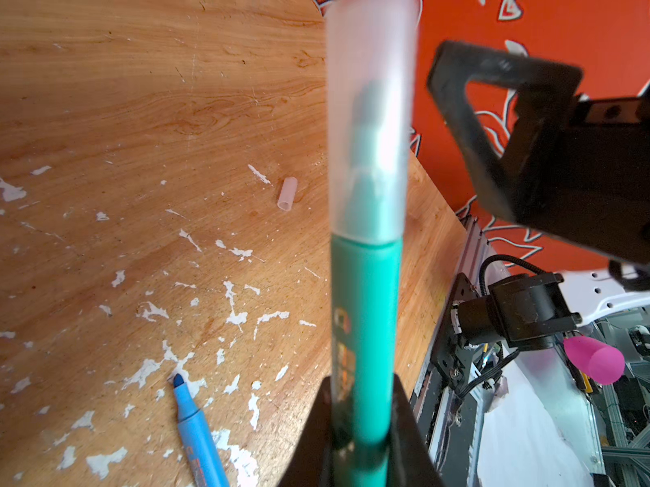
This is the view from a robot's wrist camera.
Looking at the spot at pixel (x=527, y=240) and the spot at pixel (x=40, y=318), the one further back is the spot at pixel (x=527, y=240).
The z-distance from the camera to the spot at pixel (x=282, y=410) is 230 millimetres.
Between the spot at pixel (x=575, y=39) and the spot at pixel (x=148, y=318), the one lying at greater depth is the spot at pixel (x=575, y=39).
